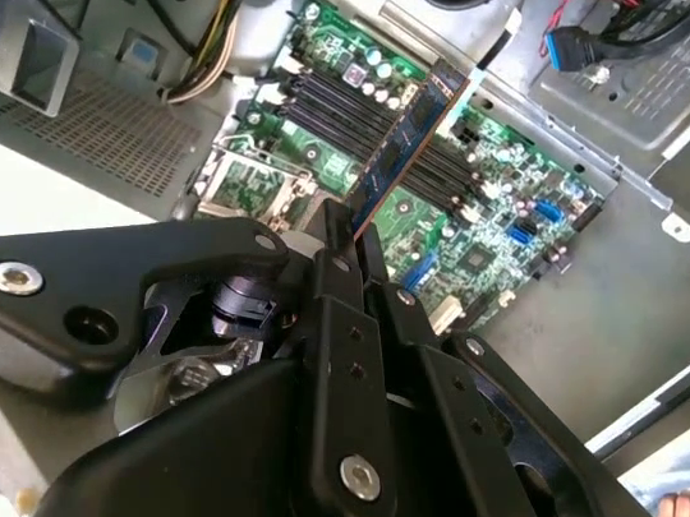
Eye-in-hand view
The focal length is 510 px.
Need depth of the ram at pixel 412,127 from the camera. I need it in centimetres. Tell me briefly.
14.5 cm from the camera.
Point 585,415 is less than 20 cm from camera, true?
No
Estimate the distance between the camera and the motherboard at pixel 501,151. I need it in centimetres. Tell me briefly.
It's 33.0 cm away.
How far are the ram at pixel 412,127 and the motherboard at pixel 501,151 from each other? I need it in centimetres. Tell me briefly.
20.4 cm
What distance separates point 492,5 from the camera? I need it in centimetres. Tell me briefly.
That's 30.4 cm.
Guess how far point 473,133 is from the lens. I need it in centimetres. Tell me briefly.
Close to 31.9 cm.
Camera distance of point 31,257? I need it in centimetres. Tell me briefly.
That's 7.2 cm.
